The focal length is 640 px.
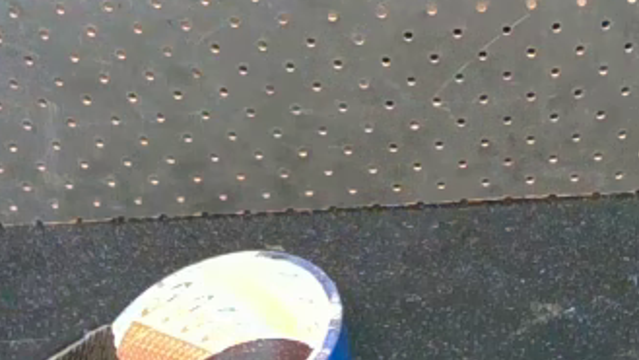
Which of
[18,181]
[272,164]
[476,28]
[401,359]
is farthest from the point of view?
[18,181]

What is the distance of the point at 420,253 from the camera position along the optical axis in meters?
0.337

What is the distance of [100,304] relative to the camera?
1.148 feet

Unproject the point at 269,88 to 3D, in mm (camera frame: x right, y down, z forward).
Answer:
(-26, -50, 353)

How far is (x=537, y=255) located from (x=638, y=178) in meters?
0.082

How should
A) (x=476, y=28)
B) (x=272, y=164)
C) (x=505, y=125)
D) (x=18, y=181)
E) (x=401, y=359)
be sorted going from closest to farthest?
1. (x=401, y=359)
2. (x=476, y=28)
3. (x=505, y=125)
4. (x=272, y=164)
5. (x=18, y=181)

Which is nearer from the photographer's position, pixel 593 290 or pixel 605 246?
pixel 593 290

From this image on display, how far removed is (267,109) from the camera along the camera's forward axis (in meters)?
0.360

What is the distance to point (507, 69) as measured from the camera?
0.323m

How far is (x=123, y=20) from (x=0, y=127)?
104mm

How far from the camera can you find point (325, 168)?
14.64 inches

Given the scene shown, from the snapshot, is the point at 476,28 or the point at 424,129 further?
the point at 424,129

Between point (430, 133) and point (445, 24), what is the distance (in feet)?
0.205

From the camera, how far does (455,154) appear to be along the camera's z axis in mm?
353

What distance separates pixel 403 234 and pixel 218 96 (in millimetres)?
127

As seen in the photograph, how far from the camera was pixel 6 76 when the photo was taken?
37.6cm

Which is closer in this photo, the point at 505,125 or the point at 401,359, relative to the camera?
the point at 401,359

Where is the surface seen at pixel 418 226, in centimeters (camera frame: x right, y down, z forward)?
(5.7, 2.6, 35.7)

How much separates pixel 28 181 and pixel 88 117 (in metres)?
0.062

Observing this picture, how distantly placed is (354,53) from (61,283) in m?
0.200

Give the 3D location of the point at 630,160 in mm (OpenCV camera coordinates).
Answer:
(175, -10, 336)

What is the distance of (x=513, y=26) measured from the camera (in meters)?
0.312

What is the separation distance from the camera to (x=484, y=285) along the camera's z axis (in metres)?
0.310
